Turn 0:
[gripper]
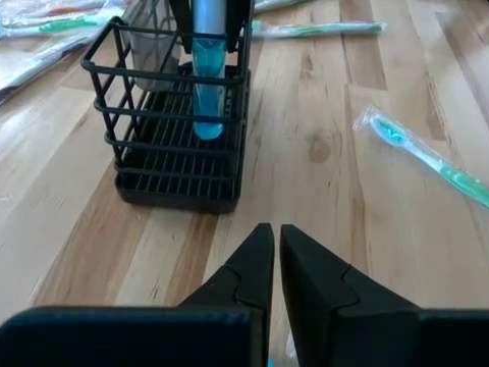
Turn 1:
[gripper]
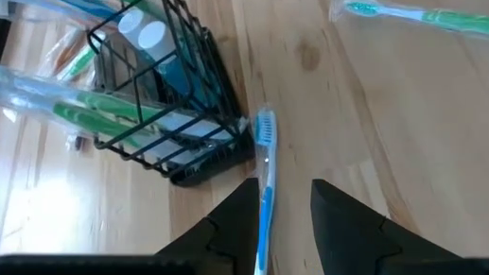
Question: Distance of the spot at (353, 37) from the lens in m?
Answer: 0.268

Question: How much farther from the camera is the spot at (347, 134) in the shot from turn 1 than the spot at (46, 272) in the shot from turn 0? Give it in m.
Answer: 0.052

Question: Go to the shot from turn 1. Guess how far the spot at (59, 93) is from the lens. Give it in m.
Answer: 0.186

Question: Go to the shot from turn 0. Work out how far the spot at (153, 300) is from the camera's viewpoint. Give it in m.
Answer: 0.181

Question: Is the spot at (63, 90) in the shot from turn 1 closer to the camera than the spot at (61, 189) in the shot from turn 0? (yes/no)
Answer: yes

